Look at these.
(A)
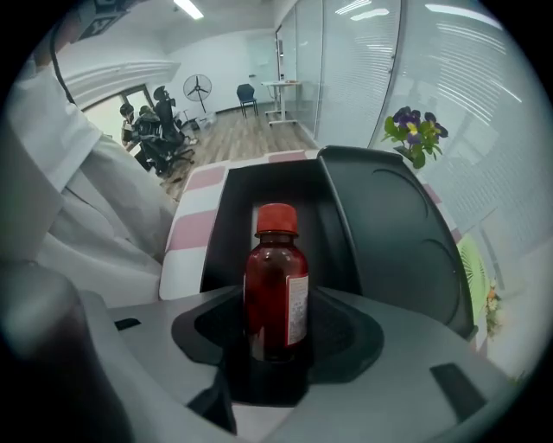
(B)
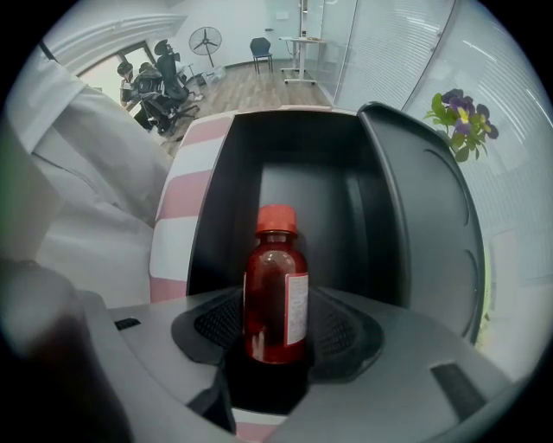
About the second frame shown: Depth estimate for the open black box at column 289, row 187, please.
13.3cm
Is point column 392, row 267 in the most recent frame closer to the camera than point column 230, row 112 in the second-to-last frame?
Yep
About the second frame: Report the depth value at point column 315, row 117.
10.3cm
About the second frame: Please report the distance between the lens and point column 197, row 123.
18.8cm
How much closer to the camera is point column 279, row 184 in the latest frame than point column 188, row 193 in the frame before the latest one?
9.0cm
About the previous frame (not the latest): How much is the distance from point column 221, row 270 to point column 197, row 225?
10.4cm
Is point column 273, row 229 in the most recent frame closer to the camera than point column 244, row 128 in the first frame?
Yep
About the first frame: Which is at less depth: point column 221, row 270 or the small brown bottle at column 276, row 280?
The small brown bottle at column 276, row 280
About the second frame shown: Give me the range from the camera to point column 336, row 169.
13.6cm
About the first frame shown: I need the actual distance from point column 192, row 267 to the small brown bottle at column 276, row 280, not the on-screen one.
13.7cm
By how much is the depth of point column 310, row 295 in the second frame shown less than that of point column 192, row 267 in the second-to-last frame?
6.3cm
